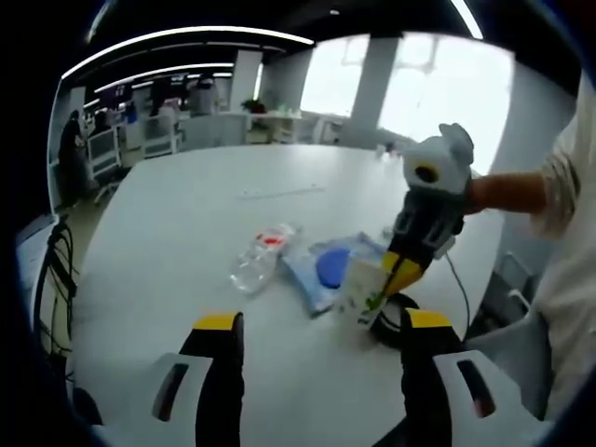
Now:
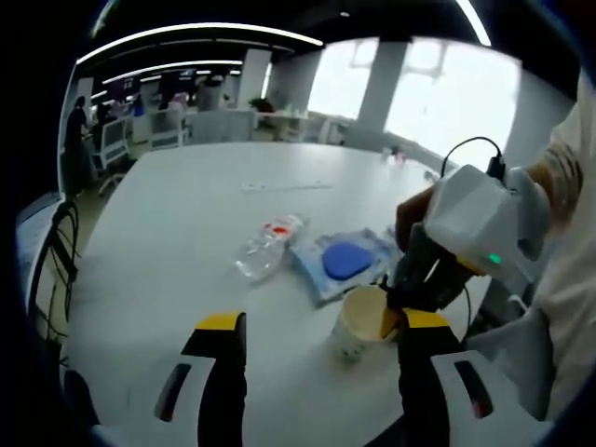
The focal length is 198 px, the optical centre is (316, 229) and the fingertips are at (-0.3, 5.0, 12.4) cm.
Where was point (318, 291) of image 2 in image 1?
[311, 301]
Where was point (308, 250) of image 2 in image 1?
[301, 259]
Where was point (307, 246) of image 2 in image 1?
[300, 255]
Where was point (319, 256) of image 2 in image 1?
[313, 265]
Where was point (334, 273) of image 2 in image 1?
[328, 281]
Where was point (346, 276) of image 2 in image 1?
[340, 283]
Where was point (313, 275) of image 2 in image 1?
[306, 286]
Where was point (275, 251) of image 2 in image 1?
[267, 263]
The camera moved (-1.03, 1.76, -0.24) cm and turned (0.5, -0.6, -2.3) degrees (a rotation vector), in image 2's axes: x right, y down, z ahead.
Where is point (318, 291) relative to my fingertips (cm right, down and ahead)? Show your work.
Same point in image 1: (311, 301)
Lens distortion: too large to triangulate
Estimated depth ≈ 28.4 cm
Right of the camera ≈ 0.2 cm
Down from the camera ≈ 9.1 cm
Offset = (right, down, depth) - fingertips = (0.2, 9.1, 28.4) - (-0.3, 5.0, 12.4) = (0.5, 4.1, 16.0) cm
Between the fingers? no
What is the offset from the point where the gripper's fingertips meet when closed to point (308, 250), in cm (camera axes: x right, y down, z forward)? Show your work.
Same point in image 1: (301, 259)
Lens distortion: small
With the camera's turn undone = (301, 259) rotated by (-0.5, 0.6, 2.3) degrees = (302, 260)
Disparity in y = 260 - 250 = 10 px
Pixels from centre = 260 - 229 = 31 px
Depth = (focal length × move down - pixels from centre × move ahead) / disparity = (198 × 1.76 - 31 × (-0.24)) / 10 = (348.48 - (-7.44)) / 10 = 355.92 / 10 = 35.6 cm
Right of the camera = (x - centre x) × depth / focal length = (308 - 316) × 35.6 / 198 = -1.4 cm
Down from the camera = (y - centre y) × depth / focal length = (250 - 229) × 35.6 / 198 = 3.8 cm
Offset = (right, down, depth) - fingertips = (-1.4, 3.8, 35.6) - (-0.3, 5.0, 12.4) = (-1.1, -1.2, 23.2) cm
Between the fingers? no
